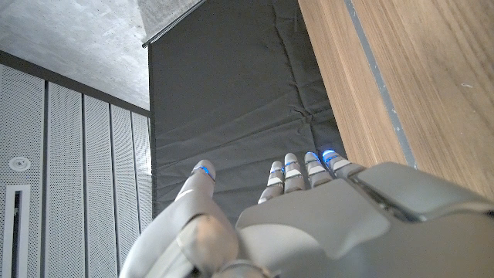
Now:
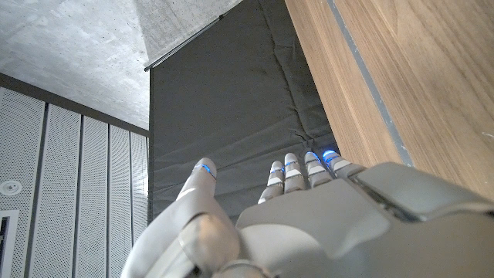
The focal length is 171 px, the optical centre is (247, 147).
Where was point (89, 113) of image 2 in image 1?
[89, 92]
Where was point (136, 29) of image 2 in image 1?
[131, 1]
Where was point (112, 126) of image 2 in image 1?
[113, 105]
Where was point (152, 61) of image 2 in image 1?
[150, 36]
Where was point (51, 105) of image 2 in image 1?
[51, 83]
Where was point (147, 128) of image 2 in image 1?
[147, 108]
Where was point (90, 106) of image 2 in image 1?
[90, 85]
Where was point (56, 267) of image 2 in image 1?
[70, 237]
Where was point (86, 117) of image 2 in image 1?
[86, 96]
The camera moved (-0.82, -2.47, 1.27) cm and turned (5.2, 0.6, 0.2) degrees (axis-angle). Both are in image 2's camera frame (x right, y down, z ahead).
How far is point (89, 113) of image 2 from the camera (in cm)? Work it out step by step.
Match in image 1: (89, 92)
Lens distortion: small
With the camera's turn undone = (89, 92) rotated by (-5.2, -0.6, -0.2) degrees = (89, 109)
Parallax in y = 109 - 113 = -4 px, too small to triangulate
Estimated depth ≈ 141.4 cm
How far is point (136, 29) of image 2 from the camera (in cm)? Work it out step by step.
Match in image 1: (131, 1)
Lens distortion: small, but non-square pixels can throw off triangulation
Estimated depth ≈ 93.5 cm
